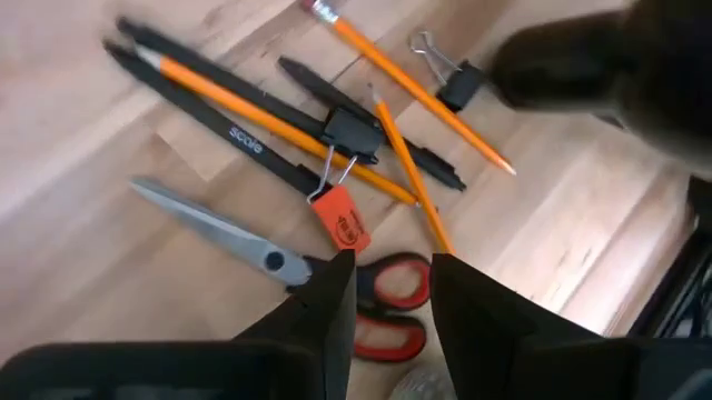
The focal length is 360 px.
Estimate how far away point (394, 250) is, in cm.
23.4
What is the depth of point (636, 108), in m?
0.180
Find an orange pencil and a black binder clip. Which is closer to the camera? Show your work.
Orange pencil: at (339, 21), depth: about 20.1 cm
Black binder clip: at (463, 83), depth: about 23.7 cm
Depths: 20.1 < 23.7
Closer to the camera: orange pencil
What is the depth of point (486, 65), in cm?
25.2
